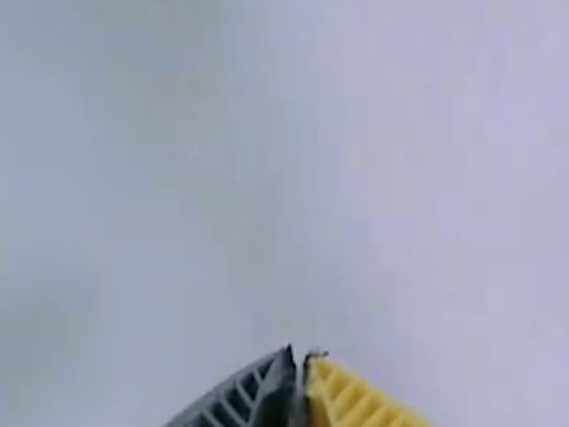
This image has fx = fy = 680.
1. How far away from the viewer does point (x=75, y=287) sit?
About 0.215 m
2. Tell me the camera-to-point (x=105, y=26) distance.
About 0.201 m
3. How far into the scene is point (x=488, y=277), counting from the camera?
About 0.196 m
